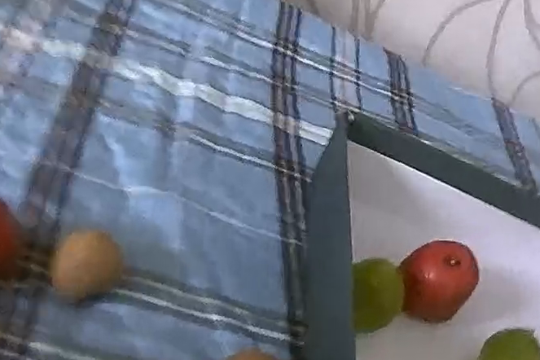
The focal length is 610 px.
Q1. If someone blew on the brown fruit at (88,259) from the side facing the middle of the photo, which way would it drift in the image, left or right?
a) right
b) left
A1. b

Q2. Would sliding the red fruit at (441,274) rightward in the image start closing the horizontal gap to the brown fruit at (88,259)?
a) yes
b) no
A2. b

